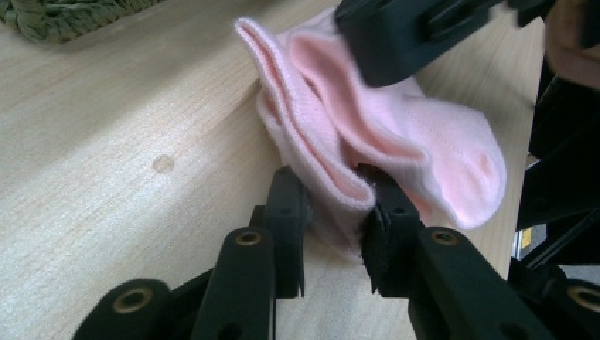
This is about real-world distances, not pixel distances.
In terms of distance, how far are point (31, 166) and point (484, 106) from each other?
23.3 centimetres

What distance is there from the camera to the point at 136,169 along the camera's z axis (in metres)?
0.093

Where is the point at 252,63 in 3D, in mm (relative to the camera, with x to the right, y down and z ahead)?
(-20, -44, 127)

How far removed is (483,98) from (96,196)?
0.224 metres

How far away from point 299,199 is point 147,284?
3.8 cm

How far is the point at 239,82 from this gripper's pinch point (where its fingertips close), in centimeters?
5.4

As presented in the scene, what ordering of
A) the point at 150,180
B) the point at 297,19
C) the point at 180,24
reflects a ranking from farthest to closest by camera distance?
the point at 297,19 > the point at 180,24 > the point at 150,180

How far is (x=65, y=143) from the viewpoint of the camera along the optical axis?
8.6cm

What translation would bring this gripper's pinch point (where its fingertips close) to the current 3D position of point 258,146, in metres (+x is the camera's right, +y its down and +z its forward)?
(-0.025, -0.016, 0.001)

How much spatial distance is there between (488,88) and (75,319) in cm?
25.3

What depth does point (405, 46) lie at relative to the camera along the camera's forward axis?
2.84 inches

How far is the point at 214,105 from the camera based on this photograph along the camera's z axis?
0.368 ft

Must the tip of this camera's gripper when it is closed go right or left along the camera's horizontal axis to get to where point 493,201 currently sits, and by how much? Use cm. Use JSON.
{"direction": "right", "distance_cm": 5.2}

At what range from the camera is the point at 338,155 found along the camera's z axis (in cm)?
8.9

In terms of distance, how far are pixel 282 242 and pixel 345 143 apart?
0.121 ft

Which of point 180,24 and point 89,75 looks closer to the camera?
point 89,75

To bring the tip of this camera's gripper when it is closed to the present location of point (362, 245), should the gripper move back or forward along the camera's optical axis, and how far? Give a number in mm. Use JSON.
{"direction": "back", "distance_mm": 29}

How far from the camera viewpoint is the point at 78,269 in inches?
3.07

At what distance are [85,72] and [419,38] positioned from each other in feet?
0.323

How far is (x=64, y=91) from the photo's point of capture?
0.091 m

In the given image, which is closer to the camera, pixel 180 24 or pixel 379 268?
pixel 379 268

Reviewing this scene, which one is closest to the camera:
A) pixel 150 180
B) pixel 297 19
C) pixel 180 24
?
pixel 150 180

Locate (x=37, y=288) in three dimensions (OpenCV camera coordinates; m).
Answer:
(-0.063, 0.028, 0.073)

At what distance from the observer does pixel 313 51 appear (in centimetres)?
8.8

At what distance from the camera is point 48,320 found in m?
0.072

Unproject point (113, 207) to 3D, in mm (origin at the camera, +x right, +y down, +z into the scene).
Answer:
(-53, 11, 87)
